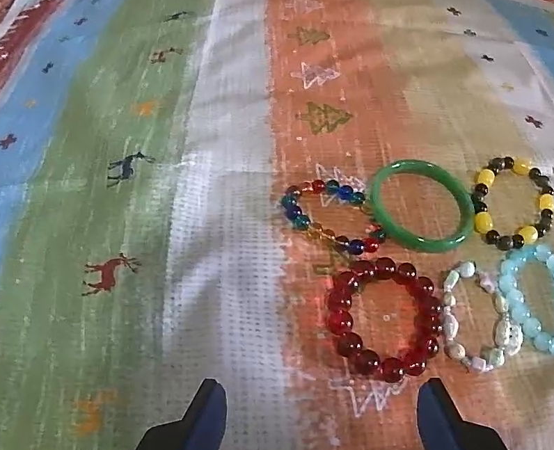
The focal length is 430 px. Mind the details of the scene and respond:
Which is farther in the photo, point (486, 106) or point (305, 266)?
point (486, 106)

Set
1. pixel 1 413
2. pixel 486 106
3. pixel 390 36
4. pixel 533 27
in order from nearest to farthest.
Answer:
pixel 1 413, pixel 486 106, pixel 390 36, pixel 533 27

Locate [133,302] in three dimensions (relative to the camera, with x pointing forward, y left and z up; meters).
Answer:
(0.227, 0.081, -0.041)

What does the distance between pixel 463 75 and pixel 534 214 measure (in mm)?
173

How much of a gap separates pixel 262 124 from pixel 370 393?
0.211 metres

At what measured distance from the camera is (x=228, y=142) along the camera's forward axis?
309 mm

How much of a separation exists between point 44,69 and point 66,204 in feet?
0.720

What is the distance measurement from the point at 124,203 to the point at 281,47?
0.223 m

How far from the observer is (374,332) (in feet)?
0.723

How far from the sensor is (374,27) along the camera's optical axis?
423mm

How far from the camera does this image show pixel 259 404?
0.632ft

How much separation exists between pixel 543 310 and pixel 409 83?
0.230 metres

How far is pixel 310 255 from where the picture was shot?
0.819 ft

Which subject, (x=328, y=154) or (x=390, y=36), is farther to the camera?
(x=390, y=36)

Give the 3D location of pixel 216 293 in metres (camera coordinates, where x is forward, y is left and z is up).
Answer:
(0.231, 0.033, -0.037)

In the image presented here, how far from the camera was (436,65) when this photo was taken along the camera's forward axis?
38.1 cm

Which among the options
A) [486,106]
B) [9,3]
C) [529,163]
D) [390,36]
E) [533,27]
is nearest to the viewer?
[529,163]

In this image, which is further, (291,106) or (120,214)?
(291,106)

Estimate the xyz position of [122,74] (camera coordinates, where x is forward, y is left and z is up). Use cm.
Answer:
(36.7, 14.6, 14.4)

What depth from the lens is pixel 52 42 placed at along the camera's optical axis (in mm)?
424

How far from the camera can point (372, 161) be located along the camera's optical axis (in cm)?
30.0

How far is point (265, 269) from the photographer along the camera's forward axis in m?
0.242

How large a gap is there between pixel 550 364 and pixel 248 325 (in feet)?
0.585
